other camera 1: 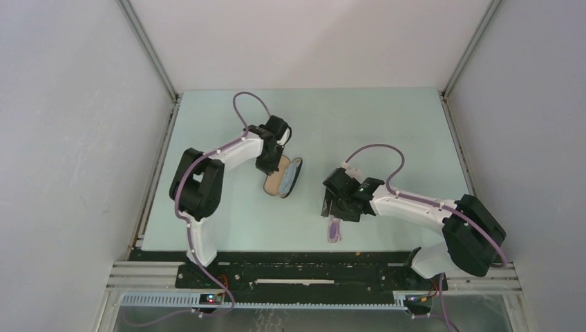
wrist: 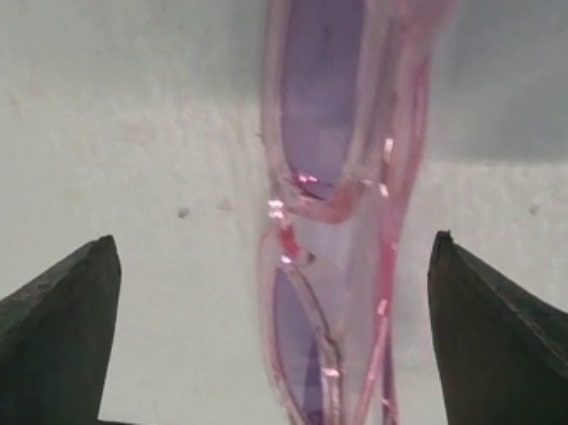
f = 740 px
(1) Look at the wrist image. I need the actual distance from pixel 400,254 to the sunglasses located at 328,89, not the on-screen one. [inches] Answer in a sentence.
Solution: In the real scene, pixel 400,254 and the sunglasses located at 328,89 are separated by 1.9 in, point to point.
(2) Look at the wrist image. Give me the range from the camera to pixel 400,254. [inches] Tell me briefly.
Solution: The distance from the camera to pixel 400,254 is 7.3 in.
